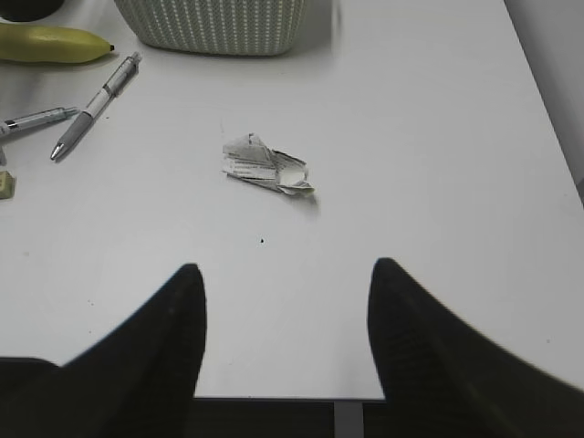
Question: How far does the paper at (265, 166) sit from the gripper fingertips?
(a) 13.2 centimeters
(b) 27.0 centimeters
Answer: b

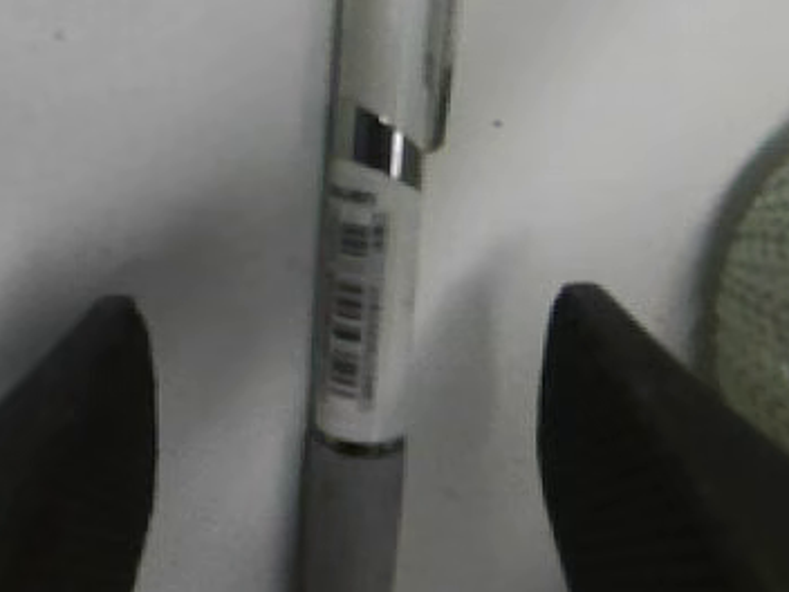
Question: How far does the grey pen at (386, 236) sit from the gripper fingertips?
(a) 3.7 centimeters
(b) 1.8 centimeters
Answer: b

